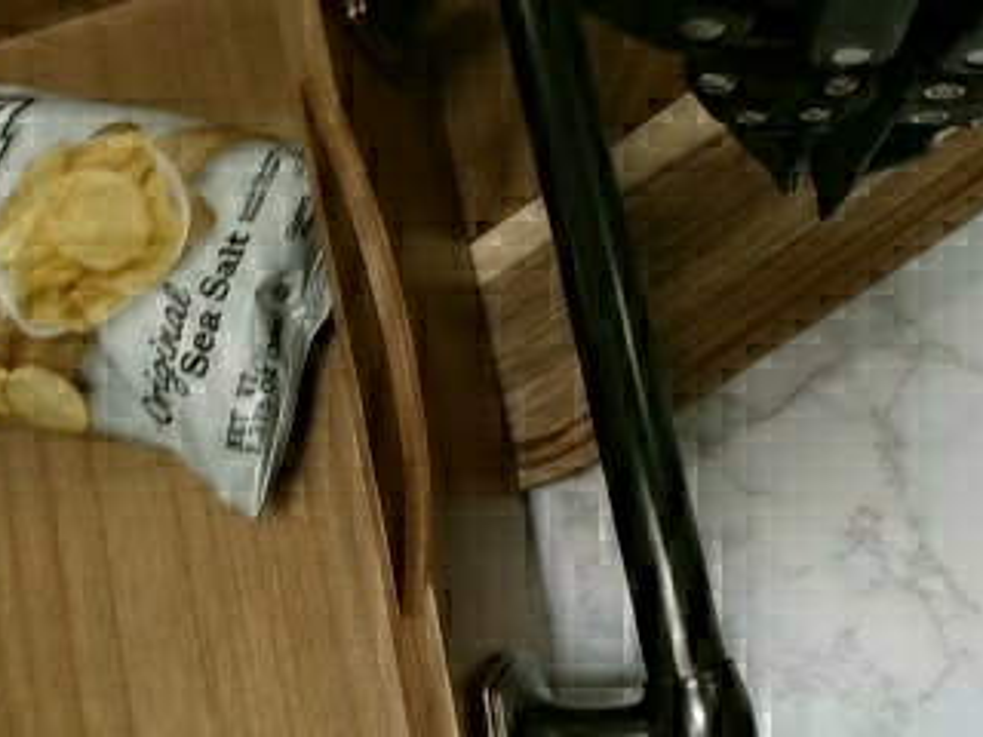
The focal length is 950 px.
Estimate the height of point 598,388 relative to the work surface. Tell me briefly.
Point 598,388 is 8.2 centimetres above the work surface.
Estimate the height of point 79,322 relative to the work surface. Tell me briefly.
Point 79,322 is 7.9 centimetres above the work surface.
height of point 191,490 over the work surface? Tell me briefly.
Point 191,490 is 3.4 centimetres above the work surface.
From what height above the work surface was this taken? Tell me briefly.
The lens's height over the work surface is 33.3 centimetres.
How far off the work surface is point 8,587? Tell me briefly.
Point 8,587 is 3.4 centimetres above the work surface.
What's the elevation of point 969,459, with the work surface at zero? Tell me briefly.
Relative to the work surface, the height of point 969,459 is 0.0 centimetres.
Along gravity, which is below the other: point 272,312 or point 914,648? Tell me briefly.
Of point 272,312 and point 914,648, point 914,648 is lower.
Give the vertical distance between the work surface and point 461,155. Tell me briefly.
Point 461,155 is 1.7 centimetres above the work surface.
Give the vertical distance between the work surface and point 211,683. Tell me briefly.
Point 211,683 is 3.4 centimetres above the work surface.
